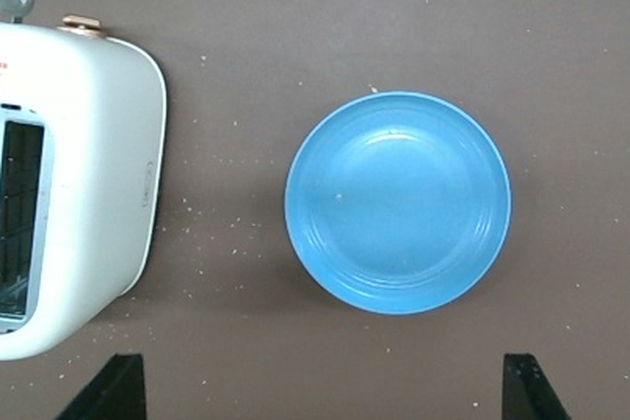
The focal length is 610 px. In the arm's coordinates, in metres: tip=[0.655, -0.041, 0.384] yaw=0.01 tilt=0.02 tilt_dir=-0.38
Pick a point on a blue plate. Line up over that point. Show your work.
Blue plate: pixel (397, 202)
Going straight down, the gripper lands at: (344, 165)
Error right in the picture ≈ 0.047 m
Error up in the picture ≈ -0.035 m
Picture right, in the arm's axes = (cos(yaw), sin(yaw)) = (cos(0.01), sin(0.01)) = (1.000, 0.010)
Picture up, in the arm's axes = (-sin(yaw), cos(yaw)) = (-0.010, 1.000)
Move = error right × picture right + error up × picture up = 0.047 × (1.000, 0.010) + (-0.035) × (-0.010, 1.000) = (0.047, -0.035) m
New position = tip + move = (0.655, -0.041) + (0.047, -0.035) = (0.702, -0.076) m
Length of the move = √(0.047² + (-0.035)²) = 0.059 m
Lined up already (within 0.02 m)? 0.059 ≥ 0.02, so no
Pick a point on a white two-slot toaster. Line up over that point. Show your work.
White two-slot toaster: pixel (14, 209)
Going straight down, the gripper lands at: (344, 165)
Error right in the picture ≈ -0.220 m
Error up in the picture ≈ -0.006 m
Picture right, in the arm's axes = (cos(yaw), sin(yaw)) = (cos(0.01), sin(0.01)) = (1.000, 0.010)
Picture up, in the arm's axes = (-sin(yaw), cos(yaw)) = (-0.010, 1.000)
Move = error right × picture right + error up × picture up = -0.220 × (1.000, 0.010) + (-0.006) × (-0.010, 1.000) = (-0.220, -0.008) m
New position = tip + move = (0.655, -0.041) + (-0.220, -0.008) = (0.435, -0.049) m
Length of the move = √((-0.220)² + (-0.008)²) = 0.220 m
Lined up already (within 0.02 m)? 0.220 ≥ 0.02, so no
